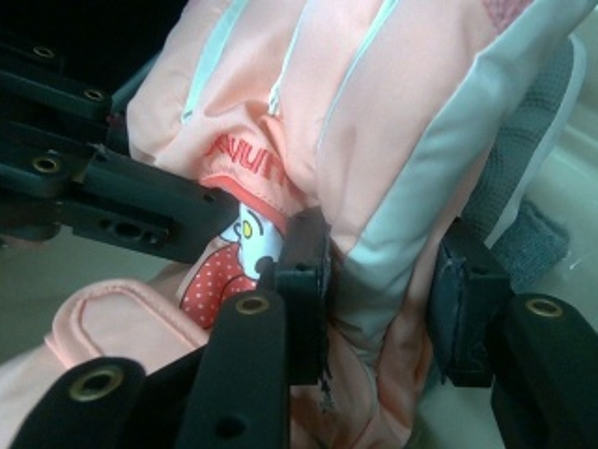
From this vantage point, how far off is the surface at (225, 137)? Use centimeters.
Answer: 9.5 cm
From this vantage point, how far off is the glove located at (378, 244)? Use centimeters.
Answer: 7.9 cm
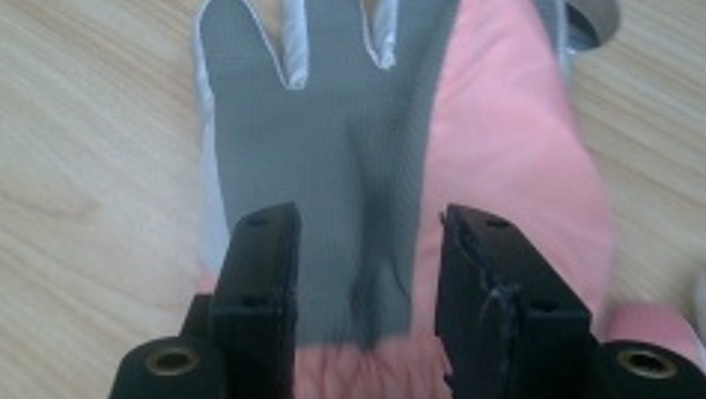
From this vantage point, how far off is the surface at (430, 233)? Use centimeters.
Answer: 14.3 cm
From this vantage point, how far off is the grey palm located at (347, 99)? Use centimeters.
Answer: 17.1 cm
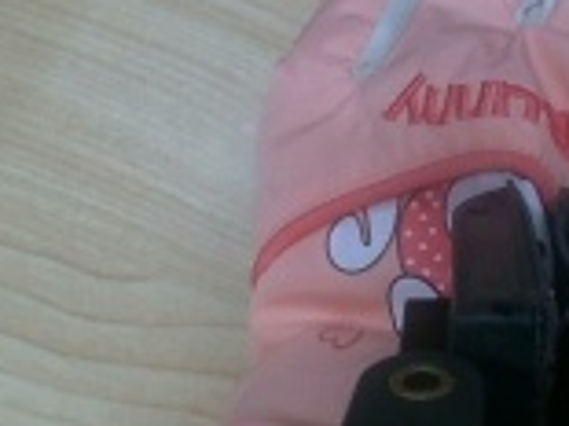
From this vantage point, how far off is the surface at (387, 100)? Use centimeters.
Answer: 13.5 cm
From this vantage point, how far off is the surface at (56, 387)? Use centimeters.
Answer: 18.7 cm
